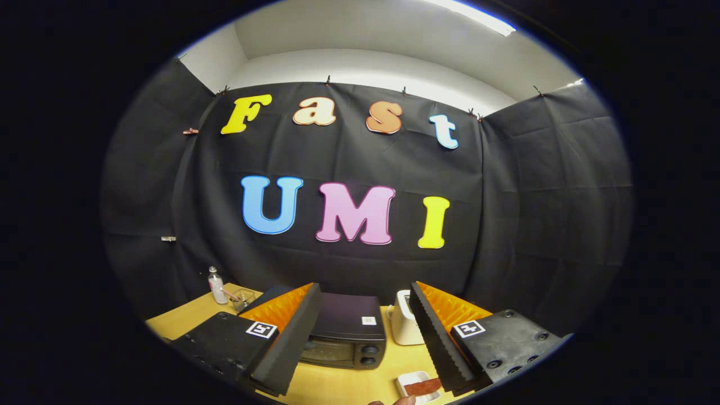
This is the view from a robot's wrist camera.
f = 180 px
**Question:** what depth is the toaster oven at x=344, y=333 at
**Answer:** Approximately 0.291 m.

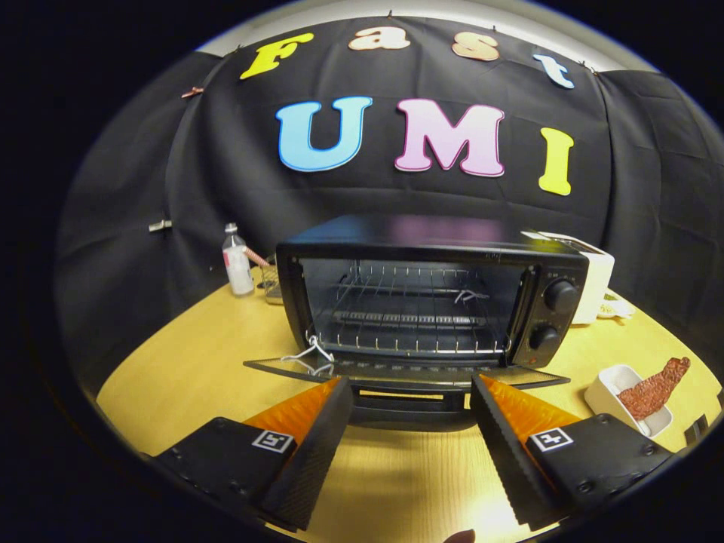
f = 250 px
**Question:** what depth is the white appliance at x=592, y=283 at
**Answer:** Approximately 0.290 m.

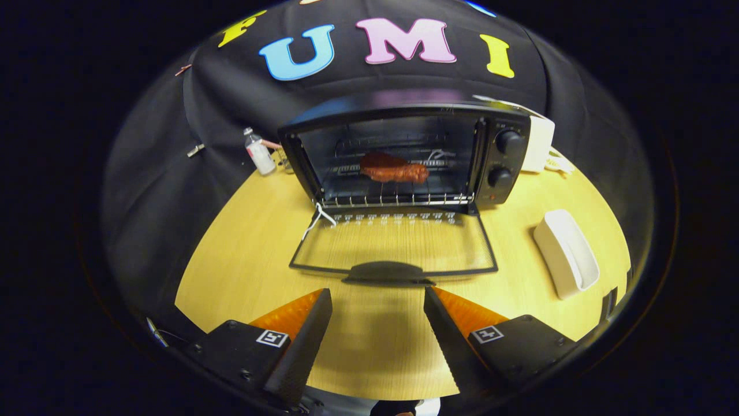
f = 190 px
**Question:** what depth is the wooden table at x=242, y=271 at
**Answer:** Approximately 0.283 m.

